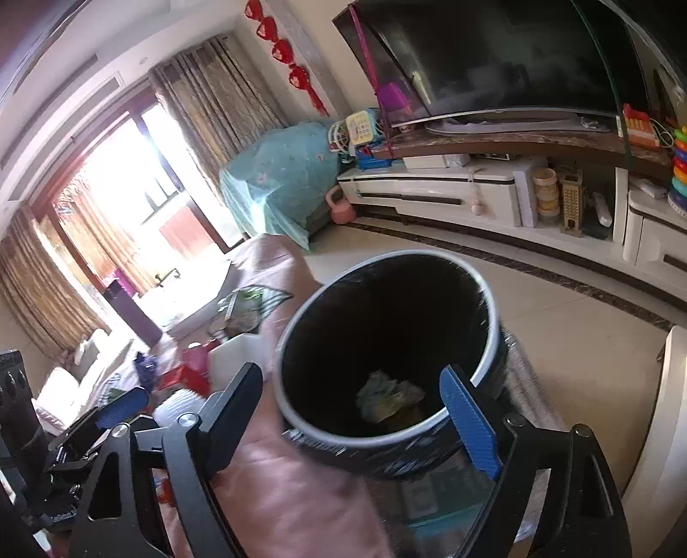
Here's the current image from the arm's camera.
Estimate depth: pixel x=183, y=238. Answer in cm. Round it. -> That's 314 cm.
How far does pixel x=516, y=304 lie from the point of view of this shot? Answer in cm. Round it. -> About 71 cm.
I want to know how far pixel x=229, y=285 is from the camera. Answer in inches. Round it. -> Close to 20 in.
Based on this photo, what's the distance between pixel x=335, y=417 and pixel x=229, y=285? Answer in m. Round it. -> Just about 0.38 m.
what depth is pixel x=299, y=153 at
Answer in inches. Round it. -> Roughly 61 in.
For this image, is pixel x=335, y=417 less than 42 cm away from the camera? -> Yep.
